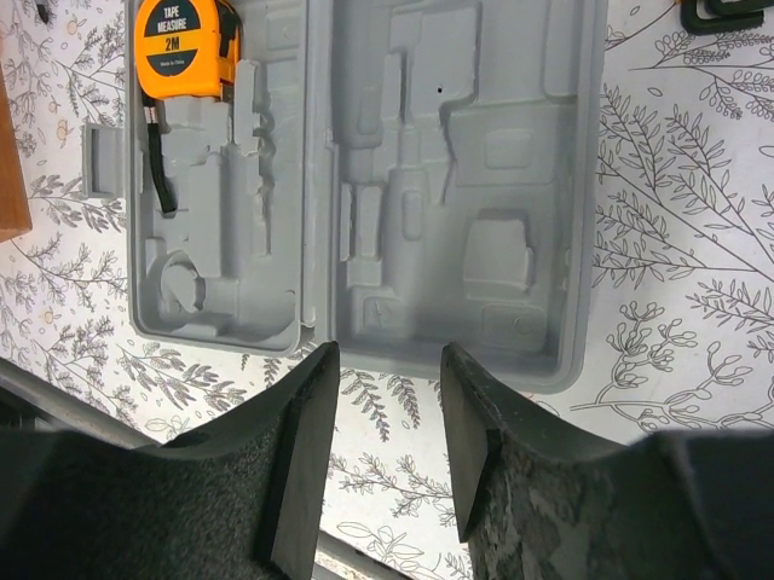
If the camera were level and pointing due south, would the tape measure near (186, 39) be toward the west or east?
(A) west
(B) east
(B) east

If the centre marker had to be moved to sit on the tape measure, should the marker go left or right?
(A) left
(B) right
(A) left

